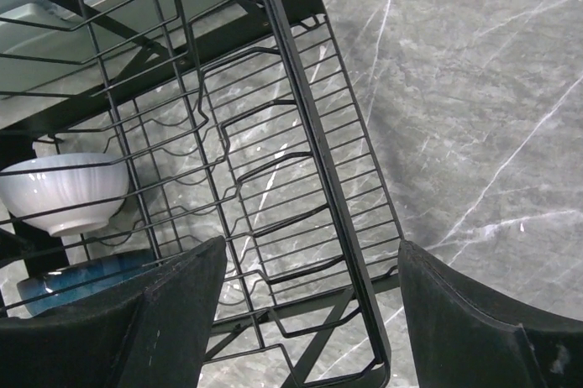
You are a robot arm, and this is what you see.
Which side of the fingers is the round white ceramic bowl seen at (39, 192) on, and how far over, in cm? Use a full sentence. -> The lateral shift required before the jaws line up with the round white ceramic bowl seen at (39, 192) is 27.0 cm left.
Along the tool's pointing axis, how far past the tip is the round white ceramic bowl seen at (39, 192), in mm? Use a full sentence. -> The forward offset of the round white ceramic bowl seen at (39, 192) from the gripper's fingertips along the gripper's axis is 146 mm.
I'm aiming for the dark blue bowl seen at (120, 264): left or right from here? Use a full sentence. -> Relative to my fingers, the dark blue bowl seen at (120, 264) is on my left.
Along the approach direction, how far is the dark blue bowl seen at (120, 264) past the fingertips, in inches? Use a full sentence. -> In the pointing direction, the distance still to close between the jaws and the dark blue bowl seen at (120, 264) is 4.2 in.
